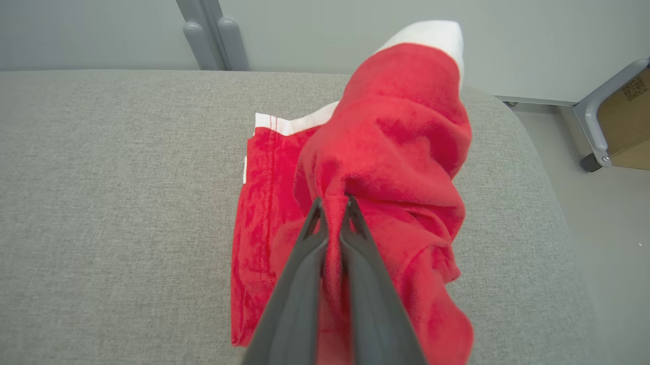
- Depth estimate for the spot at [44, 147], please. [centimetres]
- Approximately 18.0 cm.
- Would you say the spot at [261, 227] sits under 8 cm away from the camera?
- No.
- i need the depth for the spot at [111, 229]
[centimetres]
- Approximately 16.0 cm.
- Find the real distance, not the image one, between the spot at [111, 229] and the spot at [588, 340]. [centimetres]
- Approximately 33.9 cm.
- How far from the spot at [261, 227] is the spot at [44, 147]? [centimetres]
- Approximately 18.2 cm.
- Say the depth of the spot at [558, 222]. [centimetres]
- Approximately 20.0 cm.
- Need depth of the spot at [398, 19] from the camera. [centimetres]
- Approximately 43.9 cm.
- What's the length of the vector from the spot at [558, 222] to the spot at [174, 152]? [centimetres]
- Approximately 30.9 cm.
